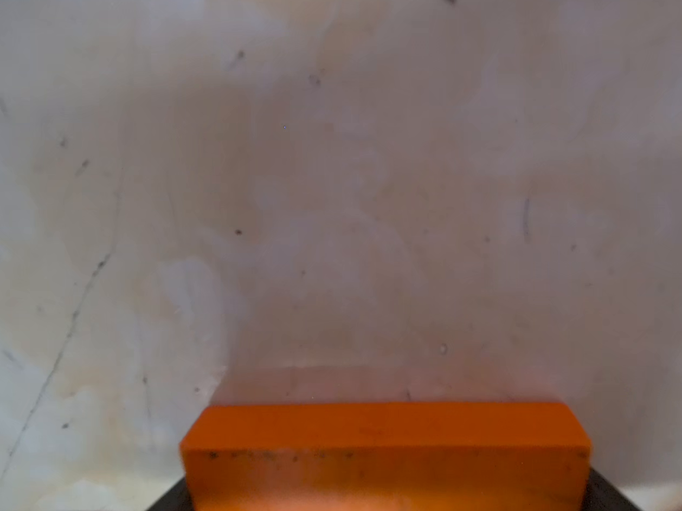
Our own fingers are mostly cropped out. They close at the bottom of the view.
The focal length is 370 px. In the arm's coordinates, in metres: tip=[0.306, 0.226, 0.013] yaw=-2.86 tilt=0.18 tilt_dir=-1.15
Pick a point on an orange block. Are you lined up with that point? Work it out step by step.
Orange block: pixel (385, 473)
Where the gripper would land: (380, 496)
Offset right in the image ≈ 0.002 m
Offset up in the image ≈ 0.018 m
Image right, in the arm's axes = (cos(yaw), sin(yaw)) = (cos(-2.86), sin(-2.86)) = (-0.961, -0.278)
Image up, in the arm's axes = (-sin(yaw), cos(yaw)) = (0.278, -0.961)
Move = offset right · image right + offset up · image up = 0.002 · (-0.961, -0.278) + 0.018 · (0.278, -0.961) = (0.003, -0.018) m
Goal = tip + move = (0.306, 0.226) + (0.003, -0.018) = (0.309, 0.208) m
Length of the move = √(0.003² + (-0.018)²) = 0.018 m
Lined up (within 0.02 m)? 0.018 < 0.02, so yes
